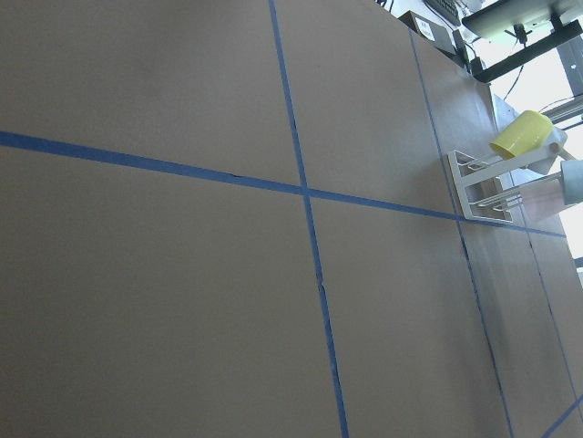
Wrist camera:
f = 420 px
Query: From where this photo was taken, how far away is the point at <94, 216> (metres)? A rough figure will do. Answer in JSON.
Result: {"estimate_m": 0.29}
Query: What's the distance to the point at <68, 347> from the camera position (metres)? A rough figure will do. Answer in JSON.
Result: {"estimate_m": 0.26}
Query: distance from camera to the point at <474, 237> (metres)? A rough figure will do. Answer in JSON.
Result: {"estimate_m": 0.78}
Query: I want to know how far the point at <62, 60> is from the camera. In metres, please. A rough figure will do. Answer in JSON.
Result: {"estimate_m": 0.31}
Query: Tell me the distance from the viewpoint to the point at <335, 224>. In metres, please. A rough figure will do. Answer in JSON.
Result: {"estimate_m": 0.49}
Query: Distance between the point at <187, 172> and the point at <474, 237> please
In metres, please. A rough figure will do. Answer in JSON.
Result: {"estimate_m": 0.60}
Query: Compare the depth of the point at <187, 172> and the point at <389, 200>. Which is farther? Answer in JSON.
Result: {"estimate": "point at <389, 200>"}
Query: The point at <68, 347> and the point at <62, 60>: distance (metres)? A rough figure will do. Answer in JSON.
Result: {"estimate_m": 0.20}
